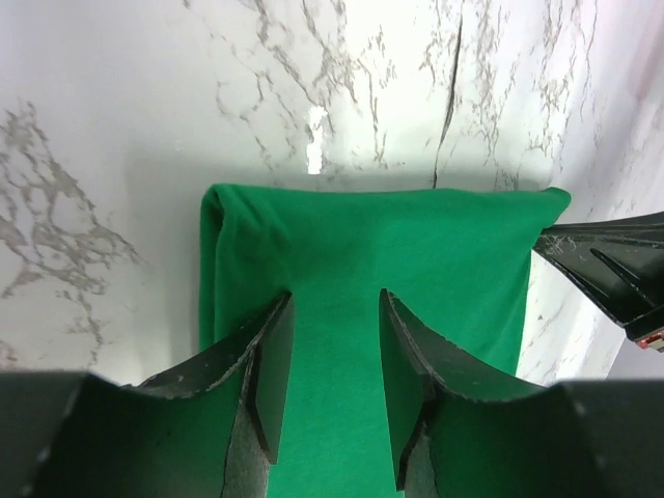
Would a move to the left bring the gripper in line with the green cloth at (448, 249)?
no
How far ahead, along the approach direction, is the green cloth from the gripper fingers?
1.8 inches ahead.
